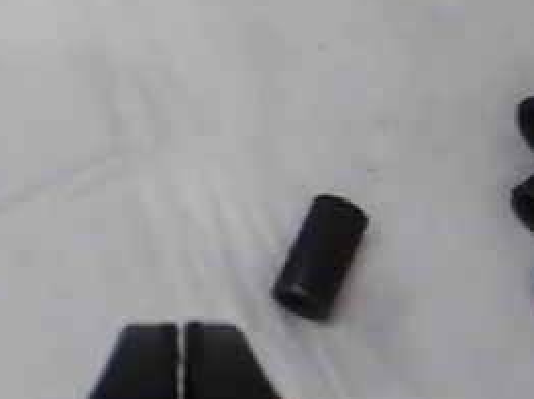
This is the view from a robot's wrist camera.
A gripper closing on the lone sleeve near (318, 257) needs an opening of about 1.7 cm.
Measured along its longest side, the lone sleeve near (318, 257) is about 3.6 cm.
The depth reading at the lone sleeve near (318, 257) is 28.4 cm.
